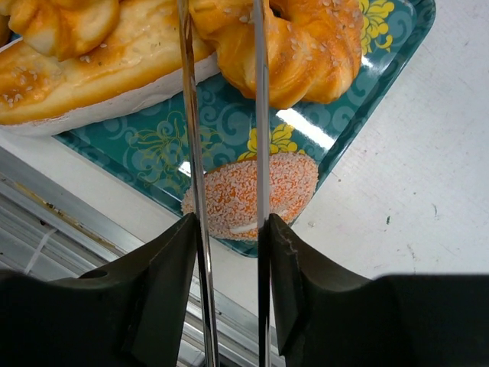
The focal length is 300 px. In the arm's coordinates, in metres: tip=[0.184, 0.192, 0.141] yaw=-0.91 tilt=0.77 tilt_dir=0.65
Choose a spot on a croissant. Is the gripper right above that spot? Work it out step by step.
Croissant: pixel (313, 40)
Spot straight below the gripper: (235, 199)
Gap right in the picture ≈ 0.053 m
Gap up in the picture ≈ 0.109 m
Picture right, in the arm's axes = (cos(yaw), sin(yaw)) = (cos(-0.91), sin(-0.91)) = (0.614, -0.790)
Picture up, in the arm's axes = (-sin(yaw), cos(yaw)) = (0.790, 0.614)
Move = gap right × picture right + gap up × picture up = 0.053 × (0.614, -0.790) + 0.109 × (0.790, 0.614) = (0.119, 0.025) m
New position = tip + move = (0.184, 0.192) + (0.119, 0.025) = (0.303, 0.217) m
Length of the move = √(0.119² + 0.025²) = 0.122 m
Lined up (within 0.02 m)? 0.122 ≥ 0.02, so no
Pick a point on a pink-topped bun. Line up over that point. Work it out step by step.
Pink-topped bun: pixel (230, 183)
Spot straight below the gripper: (235, 199)
Gap right in the picture ≈ -0.004 m
Gap up in the picture ≈ 0.012 m
Picture right, in the arm's axes = (cos(yaw), sin(yaw)) = (cos(-0.91), sin(-0.91)) = (0.614, -0.790)
Picture up, in the arm's axes = (-sin(yaw), cos(yaw)) = (0.790, 0.614)
Move = gap right × picture right + gap up × picture up = -0.004 × (0.614, -0.790) + 0.012 × (0.790, 0.614) = (0.007, 0.011) m
New position = tip + move = (0.184, 0.192) + (0.007, 0.011) = (0.191, 0.203) m
Length of the move = √(0.007² + 0.011²) = 0.013 m
Lined up before the move (within 0.02 m)? 0.013 < 0.02, so yes
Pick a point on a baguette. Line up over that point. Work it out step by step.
Baguette: pixel (50, 97)
Spot straight below the gripper: (235, 199)
Gap right in the picture ≈ -0.130 m
Gap up in the picture ≈ 0.072 m
Picture right, in the arm's axes = (cos(yaw), sin(yaw)) = (cos(-0.91), sin(-0.91)) = (0.614, -0.790)
Picture up, in the arm's axes = (-sin(yaw), cos(yaw)) = (0.790, 0.614)
Move = gap right × picture right + gap up × picture up = -0.130 × (0.614, -0.790) + 0.072 × (0.790, 0.614) = (-0.023, 0.147) m
New position = tip + move = (0.184, 0.192) + (-0.023, 0.147) = (0.161, 0.339) m
Length of the move = √((-0.023)² + 0.147²) = 0.149 m
Lined up before the move (within 0.02 m)? 0.149 ≥ 0.02, so no
